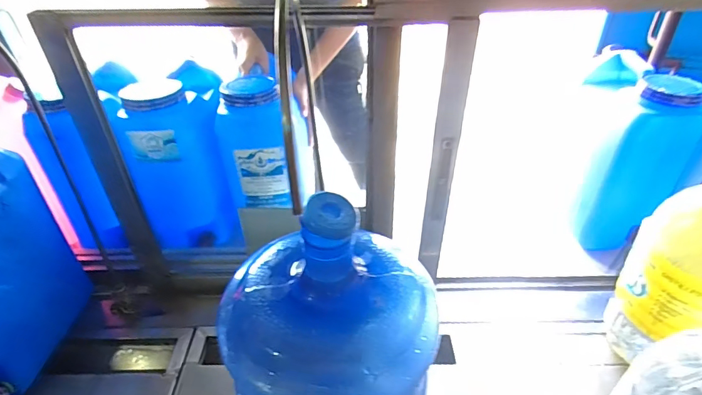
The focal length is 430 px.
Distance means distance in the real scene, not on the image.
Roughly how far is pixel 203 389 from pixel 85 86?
1.899 feet

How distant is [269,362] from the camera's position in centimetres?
47.2

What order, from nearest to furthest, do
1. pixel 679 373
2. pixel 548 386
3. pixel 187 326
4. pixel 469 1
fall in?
pixel 679 373
pixel 469 1
pixel 548 386
pixel 187 326

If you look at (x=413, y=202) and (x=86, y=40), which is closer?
(x=413, y=202)

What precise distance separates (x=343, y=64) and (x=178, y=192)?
20.38 inches

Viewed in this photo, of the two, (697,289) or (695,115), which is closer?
(697,289)

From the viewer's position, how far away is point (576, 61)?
111.4cm

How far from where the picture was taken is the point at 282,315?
464 mm

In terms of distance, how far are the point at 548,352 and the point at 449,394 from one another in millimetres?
259

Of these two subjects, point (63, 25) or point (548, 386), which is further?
point (548, 386)

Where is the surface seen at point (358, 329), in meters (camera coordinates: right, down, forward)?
(0.008, 0.147, 0.477)

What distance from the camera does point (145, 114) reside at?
0.864 m

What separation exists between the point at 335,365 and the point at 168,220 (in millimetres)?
701

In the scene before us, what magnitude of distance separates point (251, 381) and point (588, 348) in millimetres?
748

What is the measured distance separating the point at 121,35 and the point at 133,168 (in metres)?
0.352

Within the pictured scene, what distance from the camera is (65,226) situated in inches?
42.61

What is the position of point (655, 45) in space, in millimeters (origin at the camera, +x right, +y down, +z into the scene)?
(820, -410, 1155)

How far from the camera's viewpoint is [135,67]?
109.9 centimetres

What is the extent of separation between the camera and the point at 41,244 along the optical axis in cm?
82.4

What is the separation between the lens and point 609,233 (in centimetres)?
102.5

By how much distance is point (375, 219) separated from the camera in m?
0.908

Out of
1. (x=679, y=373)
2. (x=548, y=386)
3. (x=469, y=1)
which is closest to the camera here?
(x=679, y=373)

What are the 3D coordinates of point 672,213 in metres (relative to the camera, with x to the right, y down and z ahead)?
(0.531, 0.026, 0.708)
